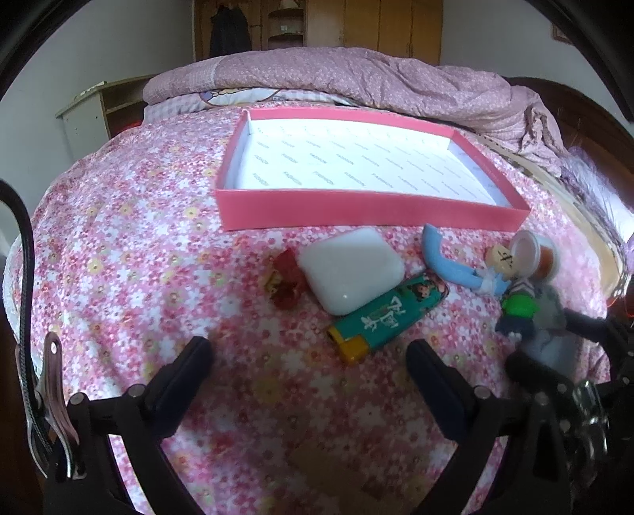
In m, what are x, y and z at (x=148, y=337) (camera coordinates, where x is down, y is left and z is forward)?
(0.037, 0.088, 0.112)

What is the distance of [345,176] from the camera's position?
201 mm

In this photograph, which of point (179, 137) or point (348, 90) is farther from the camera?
point (348, 90)

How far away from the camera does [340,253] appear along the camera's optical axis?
12.8 centimetres

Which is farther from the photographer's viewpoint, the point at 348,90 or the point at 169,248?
the point at 348,90

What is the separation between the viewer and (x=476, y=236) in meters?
0.17

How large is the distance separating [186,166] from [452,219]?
0.25m

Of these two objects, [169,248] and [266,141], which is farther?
[266,141]

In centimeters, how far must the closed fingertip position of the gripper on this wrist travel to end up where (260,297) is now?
3.2

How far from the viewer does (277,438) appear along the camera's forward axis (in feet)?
0.29

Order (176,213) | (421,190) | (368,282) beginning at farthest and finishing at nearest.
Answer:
(421,190) > (176,213) > (368,282)

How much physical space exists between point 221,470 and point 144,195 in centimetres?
22.2

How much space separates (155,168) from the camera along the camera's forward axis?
8.18 inches

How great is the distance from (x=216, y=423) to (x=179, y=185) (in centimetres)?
20.0

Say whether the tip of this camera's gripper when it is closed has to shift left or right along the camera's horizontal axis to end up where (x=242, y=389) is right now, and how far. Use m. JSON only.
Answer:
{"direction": "left", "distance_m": 0.030}

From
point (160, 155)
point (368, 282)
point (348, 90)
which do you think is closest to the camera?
point (368, 282)

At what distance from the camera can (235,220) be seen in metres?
0.15

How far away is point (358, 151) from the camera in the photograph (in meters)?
0.23

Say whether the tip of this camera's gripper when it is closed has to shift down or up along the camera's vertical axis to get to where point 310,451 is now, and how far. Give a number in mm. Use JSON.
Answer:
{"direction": "down", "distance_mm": 46}

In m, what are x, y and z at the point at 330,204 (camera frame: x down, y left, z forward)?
(-0.042, -0.015, 0.148)

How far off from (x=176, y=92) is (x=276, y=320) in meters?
0.87

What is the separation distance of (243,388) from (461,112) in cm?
83.3

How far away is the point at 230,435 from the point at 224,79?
2.772 ft

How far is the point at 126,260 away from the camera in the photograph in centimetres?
14.4

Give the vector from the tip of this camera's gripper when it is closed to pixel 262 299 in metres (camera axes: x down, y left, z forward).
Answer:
(-0.019, 0.024, 0.001)

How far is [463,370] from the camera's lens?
108mm

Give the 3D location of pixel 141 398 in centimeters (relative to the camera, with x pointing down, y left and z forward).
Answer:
(4.2, 5.5, 5.8)
